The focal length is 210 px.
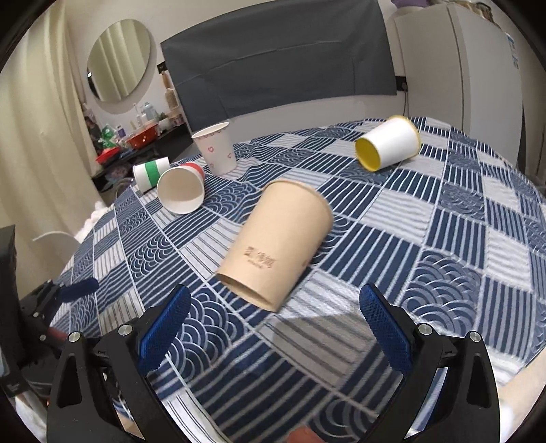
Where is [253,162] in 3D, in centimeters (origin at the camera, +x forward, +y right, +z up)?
(37.7, -3.5, 11.9)

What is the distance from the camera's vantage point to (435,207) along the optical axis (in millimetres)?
188

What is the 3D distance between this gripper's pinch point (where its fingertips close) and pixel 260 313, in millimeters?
41

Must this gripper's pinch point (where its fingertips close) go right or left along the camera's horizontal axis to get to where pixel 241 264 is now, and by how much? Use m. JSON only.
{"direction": "left", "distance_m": 0.021}

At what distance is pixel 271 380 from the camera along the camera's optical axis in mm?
111

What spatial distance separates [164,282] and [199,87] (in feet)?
3.499

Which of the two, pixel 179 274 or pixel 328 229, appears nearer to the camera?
pixel 328 229

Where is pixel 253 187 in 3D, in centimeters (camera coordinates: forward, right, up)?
(30.7, -2.9, 5.9)

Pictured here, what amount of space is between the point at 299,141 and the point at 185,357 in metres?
0.444

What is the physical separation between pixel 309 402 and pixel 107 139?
1.550 metres

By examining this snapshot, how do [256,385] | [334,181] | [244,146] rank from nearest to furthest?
[256,385] → [334,181] → [244,146]

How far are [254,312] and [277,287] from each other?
0.042 m

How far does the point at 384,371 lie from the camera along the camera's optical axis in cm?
9.5

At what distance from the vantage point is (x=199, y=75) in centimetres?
82.7

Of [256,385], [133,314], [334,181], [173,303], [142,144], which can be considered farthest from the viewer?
[142,144]

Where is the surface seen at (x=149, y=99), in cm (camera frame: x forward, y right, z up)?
(89.0, -70.6, 73.4)

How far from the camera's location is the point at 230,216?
268 millimetres

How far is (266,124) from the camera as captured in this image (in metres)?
1.004

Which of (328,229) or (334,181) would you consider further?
(334,181)

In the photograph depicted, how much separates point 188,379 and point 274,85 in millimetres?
1096

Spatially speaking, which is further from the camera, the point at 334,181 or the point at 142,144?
the point at 142,144

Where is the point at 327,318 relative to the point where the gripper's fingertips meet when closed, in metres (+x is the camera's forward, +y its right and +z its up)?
(0.009, 0.039, -0.030)

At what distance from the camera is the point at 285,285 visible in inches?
5.31

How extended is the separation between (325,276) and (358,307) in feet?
0.132

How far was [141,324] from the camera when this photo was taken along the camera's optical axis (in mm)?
69

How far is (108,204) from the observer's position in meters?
0.981

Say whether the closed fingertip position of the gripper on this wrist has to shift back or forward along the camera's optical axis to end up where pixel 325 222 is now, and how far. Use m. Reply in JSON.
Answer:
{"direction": "forward", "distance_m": 0.030}
